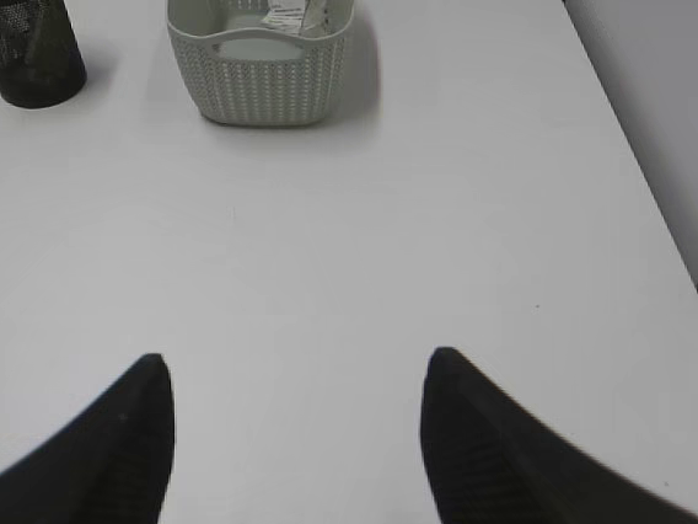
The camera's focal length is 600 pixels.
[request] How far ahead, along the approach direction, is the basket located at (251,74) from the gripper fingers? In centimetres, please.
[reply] 38.5
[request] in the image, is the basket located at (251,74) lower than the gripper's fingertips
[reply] no
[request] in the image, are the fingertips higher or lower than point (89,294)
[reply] lower
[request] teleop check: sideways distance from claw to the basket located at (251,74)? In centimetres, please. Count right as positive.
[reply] -3.1
